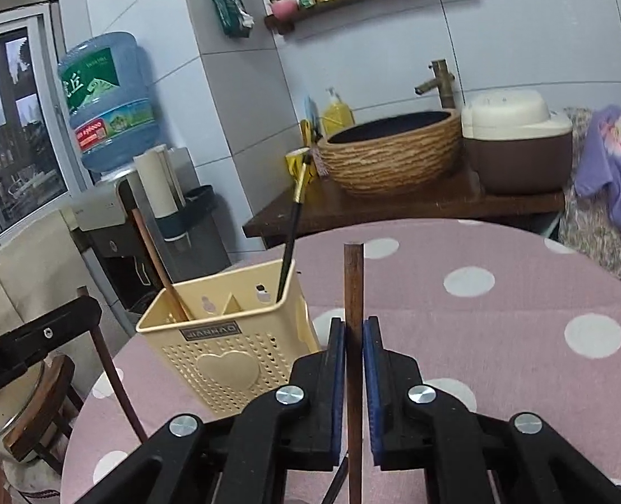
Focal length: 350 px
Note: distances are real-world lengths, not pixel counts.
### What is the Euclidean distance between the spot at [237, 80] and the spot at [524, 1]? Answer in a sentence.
A string stretched from the spot at [237, 80] to the spot at [524, 1] would measure 35.6 inches.

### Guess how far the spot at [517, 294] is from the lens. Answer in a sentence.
From where the picture was taken, the spot at [517, 294] is about 14.5 inches away.

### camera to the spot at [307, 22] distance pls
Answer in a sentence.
The range from the camera to the spot at [307, 22] is 38.9 inches.

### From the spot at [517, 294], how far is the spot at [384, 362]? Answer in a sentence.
The spot at [384, 362] lies at a distance from the spot at [517, 294] of about 14.3 inches.

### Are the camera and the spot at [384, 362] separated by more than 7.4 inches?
no

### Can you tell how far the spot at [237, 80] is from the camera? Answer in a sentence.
By my estimate, the spot at [237, 80] is 36.1 inches from the camera.

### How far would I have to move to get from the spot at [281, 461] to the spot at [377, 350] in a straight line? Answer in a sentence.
The actual distance between the spot at [281, 461] and the spot at [377, 350] is close to 1.8 inches.

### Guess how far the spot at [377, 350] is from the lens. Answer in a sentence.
The camera is separated from the spot at [377, 350] by 3.8 inches.

